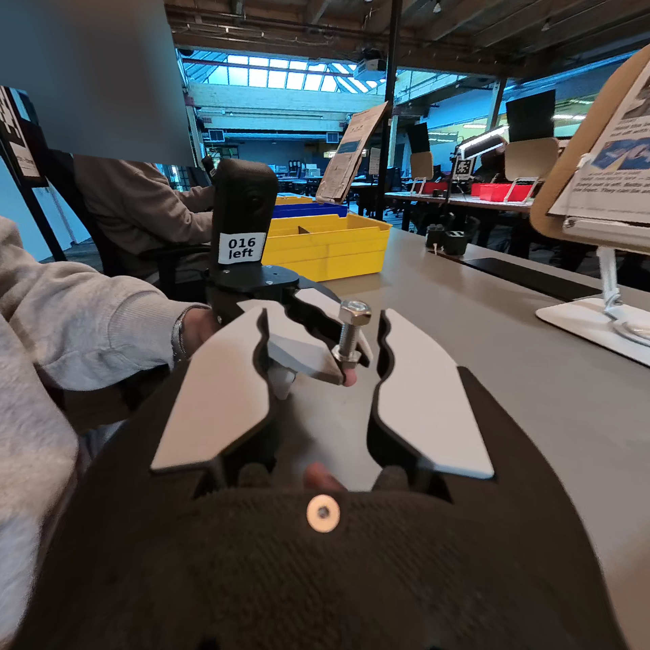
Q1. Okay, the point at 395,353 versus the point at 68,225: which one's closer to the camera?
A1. The point at 395,353.

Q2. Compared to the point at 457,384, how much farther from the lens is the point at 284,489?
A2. Approximately 11.3 cm.

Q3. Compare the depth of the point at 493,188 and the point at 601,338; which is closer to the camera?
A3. The point at 601,338.

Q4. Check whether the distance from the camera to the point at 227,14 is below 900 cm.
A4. Yes.

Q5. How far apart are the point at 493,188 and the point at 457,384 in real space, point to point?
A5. Approximately 250.4 cm.

